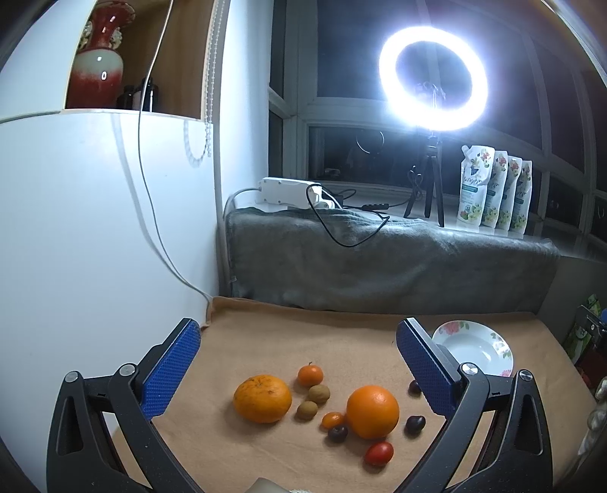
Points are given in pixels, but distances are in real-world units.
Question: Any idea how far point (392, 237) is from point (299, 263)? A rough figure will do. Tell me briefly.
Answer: About 18 centimeters apart.

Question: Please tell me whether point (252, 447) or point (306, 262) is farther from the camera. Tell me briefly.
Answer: Point (306, 262), by depth.

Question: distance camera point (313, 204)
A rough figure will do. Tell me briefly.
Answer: Point (313, 204) sits about 42 centimeters away.

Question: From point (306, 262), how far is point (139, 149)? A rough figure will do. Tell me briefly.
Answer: approx 34 centimeters

